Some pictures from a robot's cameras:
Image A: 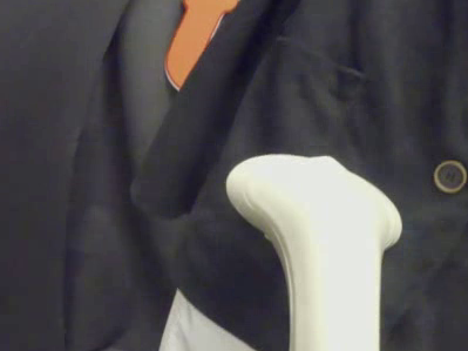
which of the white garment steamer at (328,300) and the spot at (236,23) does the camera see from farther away spot at (236,23)
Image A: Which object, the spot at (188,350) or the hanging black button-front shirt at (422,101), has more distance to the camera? spot at (188,350)
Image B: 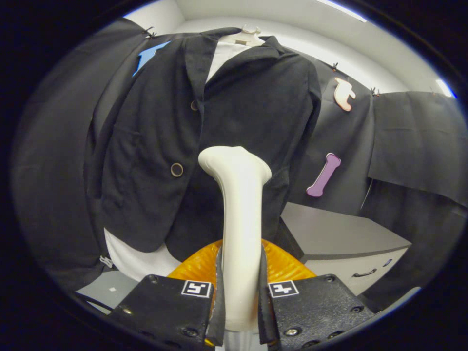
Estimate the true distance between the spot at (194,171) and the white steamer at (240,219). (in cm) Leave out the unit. 14.9
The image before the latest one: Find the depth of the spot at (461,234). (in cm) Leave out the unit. 22.7
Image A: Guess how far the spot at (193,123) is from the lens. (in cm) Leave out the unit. 33.9
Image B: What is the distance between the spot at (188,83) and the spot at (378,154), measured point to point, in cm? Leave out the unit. 112.1
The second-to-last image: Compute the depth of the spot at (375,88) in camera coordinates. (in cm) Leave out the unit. 26.3
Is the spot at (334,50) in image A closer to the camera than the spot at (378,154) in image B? Yes.
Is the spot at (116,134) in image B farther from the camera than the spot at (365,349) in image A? Yes.
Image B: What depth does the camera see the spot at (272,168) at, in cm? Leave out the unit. 25.7
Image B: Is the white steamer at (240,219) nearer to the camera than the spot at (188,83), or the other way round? white steamer at (240,219)
